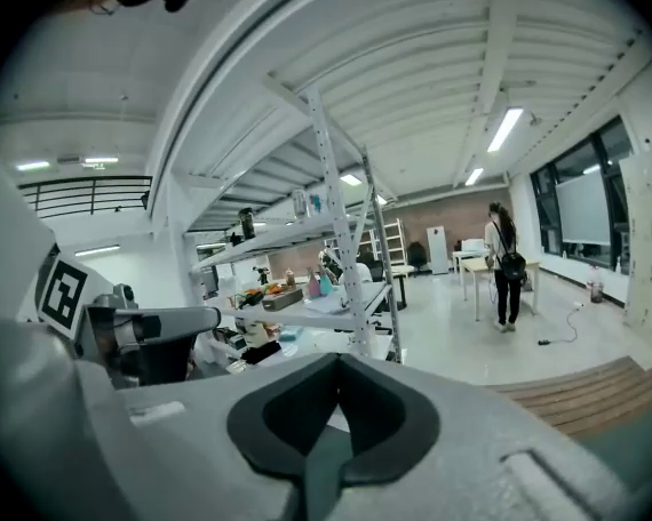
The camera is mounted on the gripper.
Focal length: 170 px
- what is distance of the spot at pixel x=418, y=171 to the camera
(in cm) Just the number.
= 359.2
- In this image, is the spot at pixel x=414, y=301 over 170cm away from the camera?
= Yep
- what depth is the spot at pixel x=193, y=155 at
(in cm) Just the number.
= 179.5
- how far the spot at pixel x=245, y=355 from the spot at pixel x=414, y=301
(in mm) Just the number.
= 3225
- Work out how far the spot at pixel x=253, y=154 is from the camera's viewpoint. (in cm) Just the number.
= 220.1
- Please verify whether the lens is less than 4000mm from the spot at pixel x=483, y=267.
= Yep
